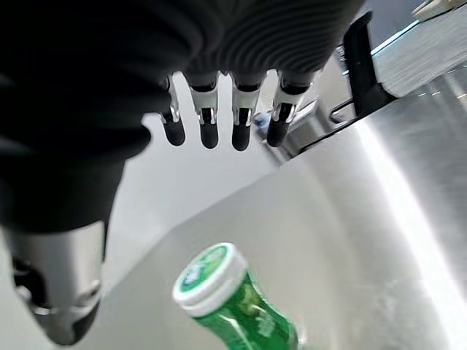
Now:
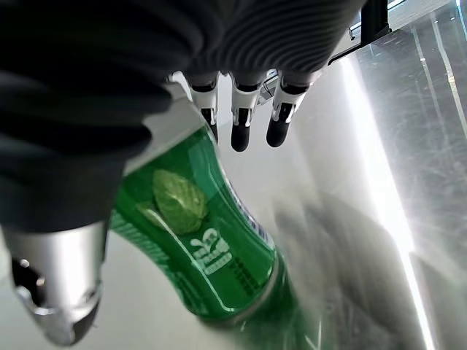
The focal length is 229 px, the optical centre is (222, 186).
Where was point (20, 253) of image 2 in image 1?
on the gripper
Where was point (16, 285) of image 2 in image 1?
on the gripper
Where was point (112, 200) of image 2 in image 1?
on the gripper
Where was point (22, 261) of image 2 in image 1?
on the gripper
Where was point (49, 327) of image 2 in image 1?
on the gripper
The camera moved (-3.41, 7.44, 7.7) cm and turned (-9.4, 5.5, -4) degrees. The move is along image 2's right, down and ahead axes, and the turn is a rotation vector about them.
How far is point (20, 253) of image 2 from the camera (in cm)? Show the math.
Match in image 1: it moves with the camera, so can't triangulate
Depth ≈ 5.4 cm
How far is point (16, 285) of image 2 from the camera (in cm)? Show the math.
Match in image 1: it moves with the camera, so can't triangulate
Depth ≈ 5.7 cm
